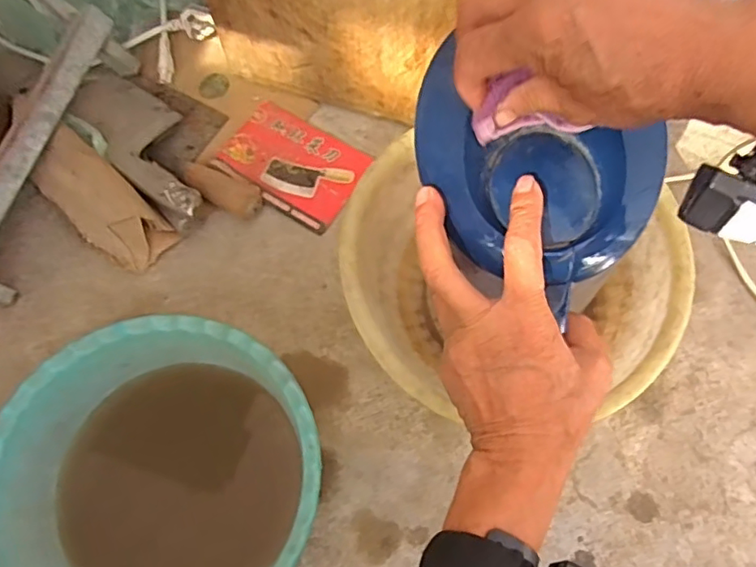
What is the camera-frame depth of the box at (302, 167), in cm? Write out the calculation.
Edges: (238, 128), (348, 199)
True span parallel to the image plane ≈ 14.1 cm
Apparent span = √((348 − 238)² + (199 − 128)²) = 131 px
Focal length ≈ 580 px
Distance = focal length × true span ÷ apparent span = 580 × 14.1 ÷ 131 = 62.4 cm
